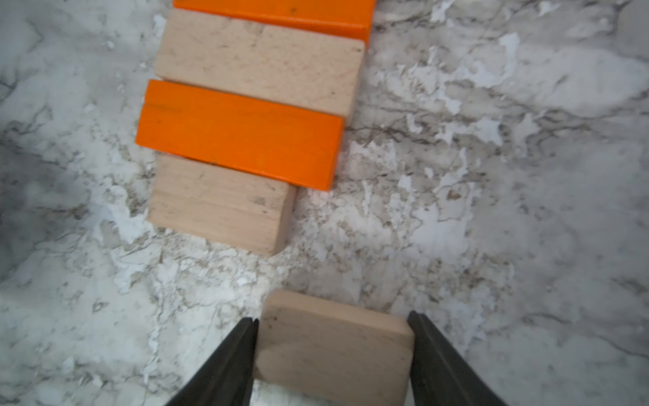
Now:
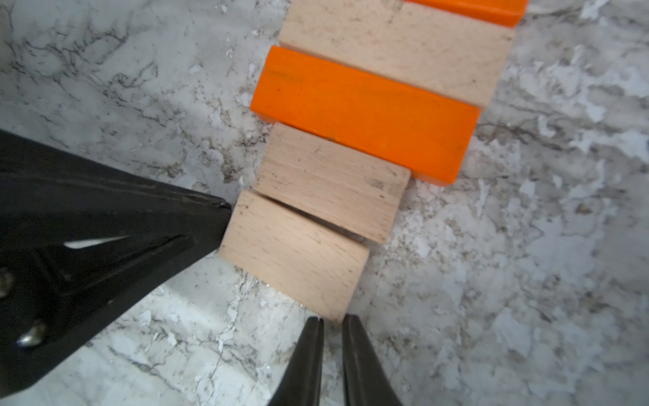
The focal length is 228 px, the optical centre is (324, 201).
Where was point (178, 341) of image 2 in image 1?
[104, 382]
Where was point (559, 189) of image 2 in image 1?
[431, 180]
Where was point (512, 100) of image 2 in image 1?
[383, 103]
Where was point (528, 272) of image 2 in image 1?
[414, 260]
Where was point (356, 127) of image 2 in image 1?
[235, 149]
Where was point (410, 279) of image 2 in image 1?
[313, 283]
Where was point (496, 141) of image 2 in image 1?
[373, 143]
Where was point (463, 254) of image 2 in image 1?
[357, 252]
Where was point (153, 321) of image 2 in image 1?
[77, 366]
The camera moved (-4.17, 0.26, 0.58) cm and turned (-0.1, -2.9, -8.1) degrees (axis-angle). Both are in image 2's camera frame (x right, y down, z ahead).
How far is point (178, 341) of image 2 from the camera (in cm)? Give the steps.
Same point in image 1: (104, 382)
Lens distortion: small, but non-square pixels can throw off triangulation
Estimated depth ≈ 11.2 cm
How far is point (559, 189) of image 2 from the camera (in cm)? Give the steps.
Same point in image 1: (431, 180)
Lens distortion: small
Corrected for the turn = (431, 180) rotated by (0.1, 2.9, 8.1) degrees = (447, 196)
Shift in x = 447 - 559 = -112 px
Pixels from centre = 447 - 324 = 123 px
Depth = (focal length * move right - pixels from centre * move ahead) / shift = (228 * (-4.17) - 123 * 0.58) / (-112) = (-950.76 - 71.34) / (-112) = -1022.1 / (-112) = 9.1 cm
